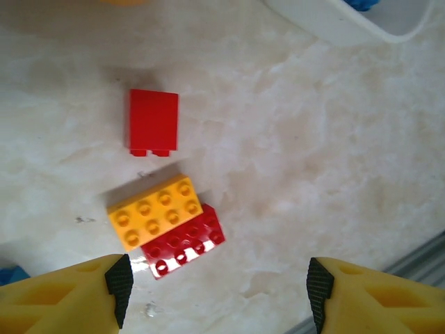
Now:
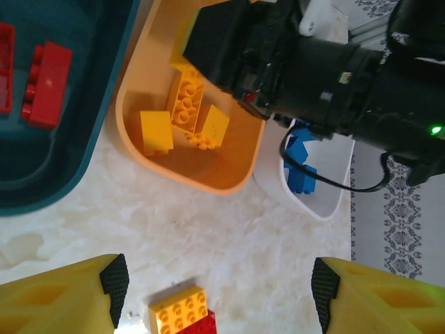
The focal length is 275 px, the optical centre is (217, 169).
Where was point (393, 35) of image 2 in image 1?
moved
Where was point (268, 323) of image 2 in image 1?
[314, 217]
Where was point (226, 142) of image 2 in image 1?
out of view
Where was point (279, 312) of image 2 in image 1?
[331, 203]
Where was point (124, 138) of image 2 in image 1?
out of view
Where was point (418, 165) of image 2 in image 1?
moved
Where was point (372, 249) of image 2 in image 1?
out of view
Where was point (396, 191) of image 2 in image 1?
out of view
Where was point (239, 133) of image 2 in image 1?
out of view
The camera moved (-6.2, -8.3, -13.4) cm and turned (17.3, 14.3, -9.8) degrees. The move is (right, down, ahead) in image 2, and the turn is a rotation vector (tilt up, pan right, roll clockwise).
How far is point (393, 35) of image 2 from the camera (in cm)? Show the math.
Match in image 1: it moved, so can't triangulate
Depth: about 14.9 cm
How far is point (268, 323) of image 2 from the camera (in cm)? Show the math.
Match in image 1: (314, 217)
Lens distortion: small
Without the rotation = (314, 217) rotated by (-17.3, -14.3, 9.8) degrees = (231, 317)
Parallax in x = 231 - 268 = -37 px
Pixels from centre = 231 - 217 = 14 px
Depth = (focal length * move right - pixels from centre * move ahead) / parallax = (275 * (-6.2) - 14 * (-13.4)) / (-37) = (-1705 - (-187.6)) / (-37) = -1517.4 / (-37) = 41.0 cm
